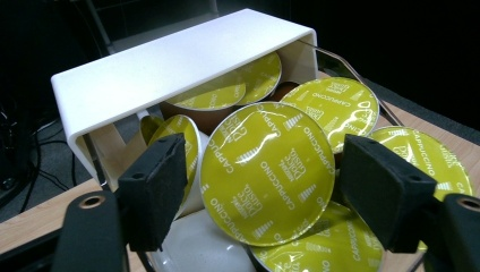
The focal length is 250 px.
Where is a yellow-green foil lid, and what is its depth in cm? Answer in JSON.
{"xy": [267, 170], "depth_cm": 8.8}
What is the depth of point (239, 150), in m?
0.09
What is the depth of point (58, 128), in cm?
153.5
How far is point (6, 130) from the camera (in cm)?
126.6
